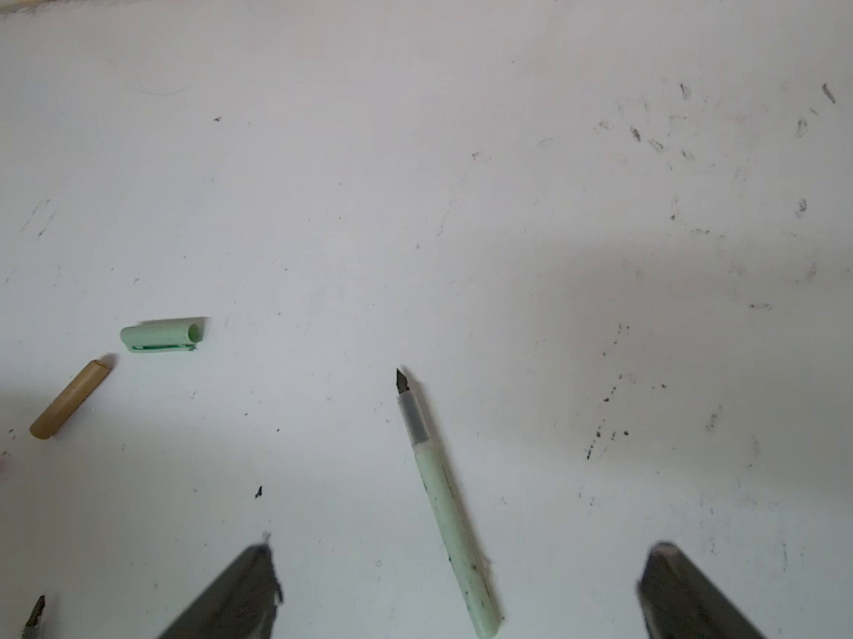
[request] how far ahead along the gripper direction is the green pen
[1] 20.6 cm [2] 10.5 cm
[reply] [2]
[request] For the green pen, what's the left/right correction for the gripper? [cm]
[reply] 0.6 cm to the left
